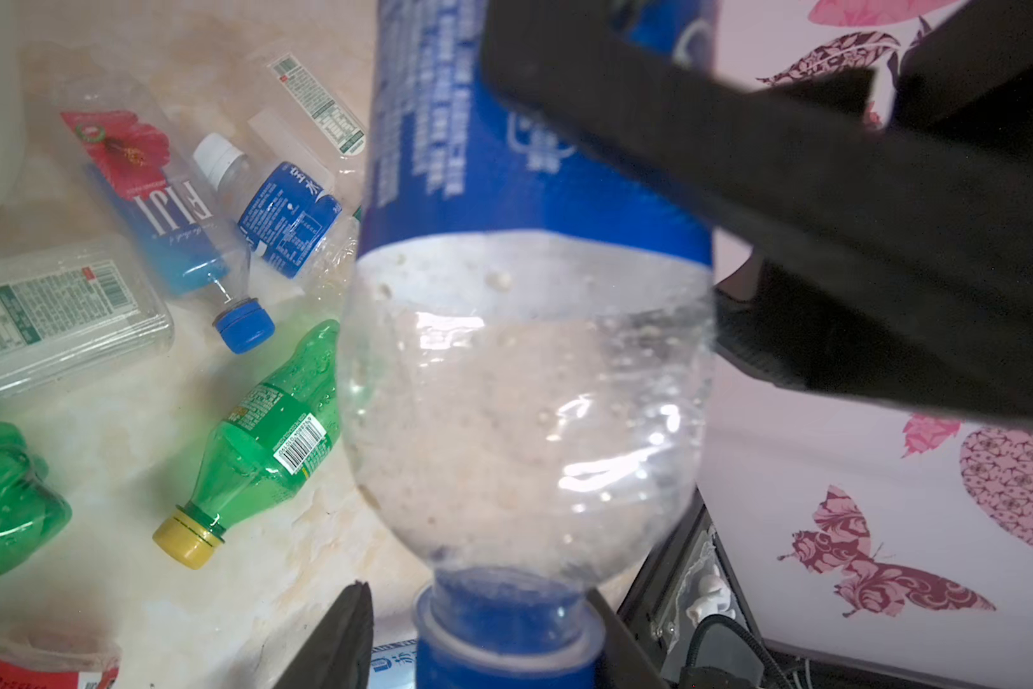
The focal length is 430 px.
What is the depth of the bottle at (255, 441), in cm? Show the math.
Physical size: about 5.7 cm
Edge pixels: (229, 415), (302, 486)
Size in pixels = sqrt((302 - 229)^2 + (486 - 415)^2) = 102 px
Depth = focal length * physical size / size in pixels = 430 * 5.7 / 102 = 24.0 cm
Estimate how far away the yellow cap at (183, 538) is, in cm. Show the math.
Physical size: about 2.9 cm
Edge pixels: (162, 523), (210, 557)
Size in pixels = sqrt((210 - 162)^2 + (557 - 523)^2) = 59 px
Depth = focal length * physical size / size in pixels = 430 * 2.9 / 59 = 21.1 cm
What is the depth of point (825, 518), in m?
0.539
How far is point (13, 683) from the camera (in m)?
0.168
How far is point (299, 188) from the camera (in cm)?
28.5
